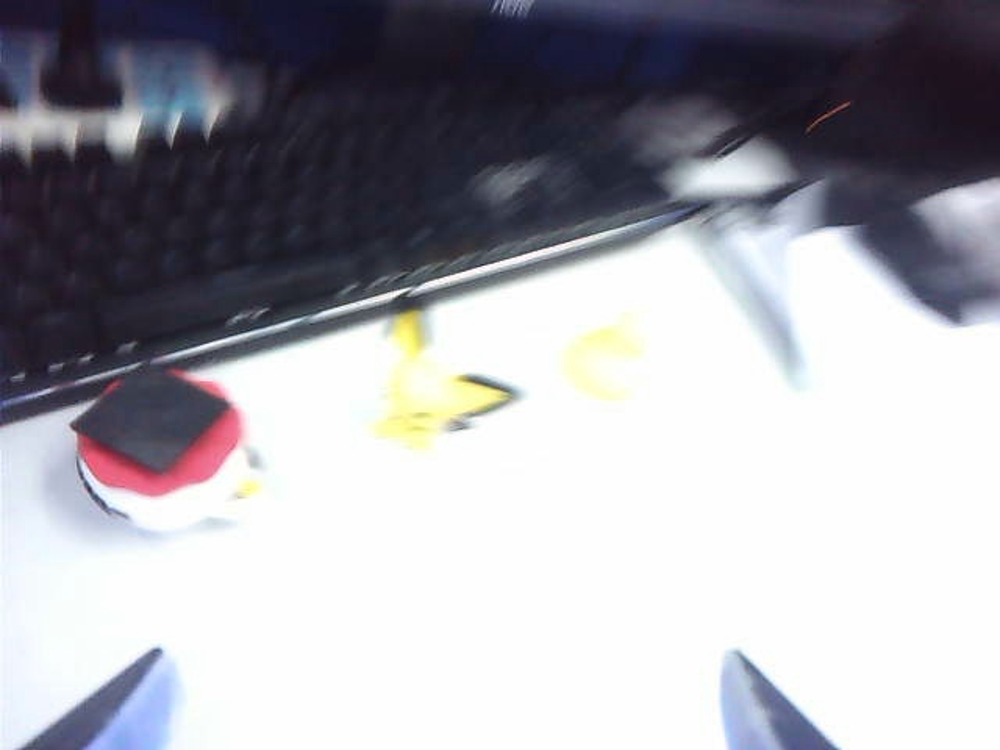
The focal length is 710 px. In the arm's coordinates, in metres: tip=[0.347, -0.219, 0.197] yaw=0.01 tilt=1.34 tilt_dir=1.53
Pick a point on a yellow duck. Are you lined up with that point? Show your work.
Yellow duck: pixel (602, 360)
Spot straight below the gripper: below the picture
Offset right in the picture: about 0.088 m
Offset up in the picture: about 0.248 m
Picture right, in the arm's axes = (cos(yaw), sin(yaw)) = (cos(0.01), sin(0.01)) = (1.000, 0.010)
Picture up, in the arm's axes = (-sin(yaw), cos(yaw)) = (-0.010, 1.000)
Move = offset right * picture right + offset up * picture up = 0.088 * (1.000, 0.010) + 0.248 * (-0.010, 1.000) = (0.086, 0.249) m
New position = tip + move = (0.347, -0.219) + (0.086, 0.249) = (0.433, 0.030) m
Distance to move = sqrt(0.086^2 + 0.249^2) = 0.263 m
Lined up (within 0.02 m)? 0.263 >= 0.02, so no
